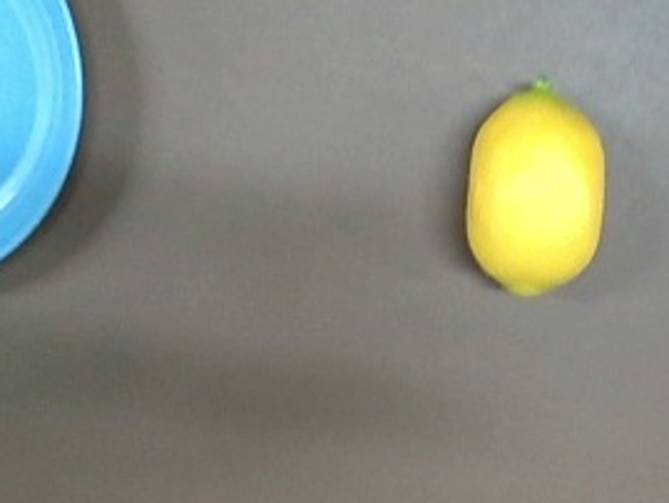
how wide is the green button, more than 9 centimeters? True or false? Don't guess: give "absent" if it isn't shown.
absent
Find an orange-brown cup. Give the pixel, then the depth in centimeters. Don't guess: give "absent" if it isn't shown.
absent
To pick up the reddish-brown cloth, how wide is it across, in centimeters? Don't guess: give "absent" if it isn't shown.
absent
